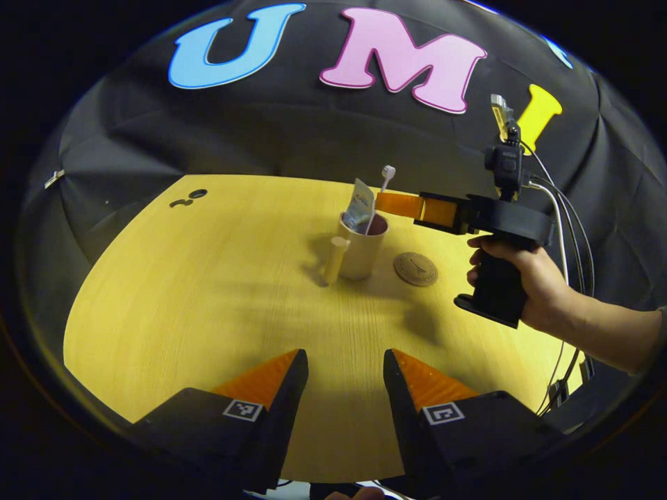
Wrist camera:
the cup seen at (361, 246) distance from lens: 317 mm
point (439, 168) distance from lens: 551 mm
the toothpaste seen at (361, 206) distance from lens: 294 mm
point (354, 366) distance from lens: 248 mm
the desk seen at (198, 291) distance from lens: 301 mm
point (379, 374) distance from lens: 240 mm
